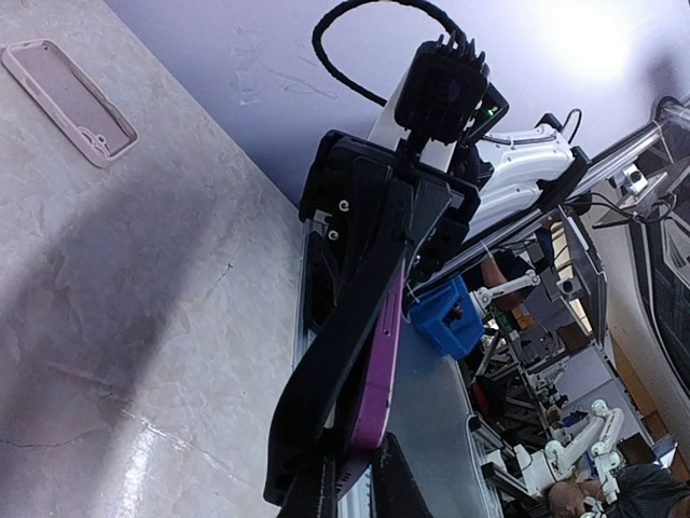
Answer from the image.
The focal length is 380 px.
does the gripper need to shift left to line up with the pink case at (58, 85) yes
Teleop check — nudging the hand 400 mm forward, would it still be short of the pink case at (58, 85)? no
In the gripper's frame of reference, is the pink case at (58, 85) up or down from the jaws' axis, and how much? up: 117 mm
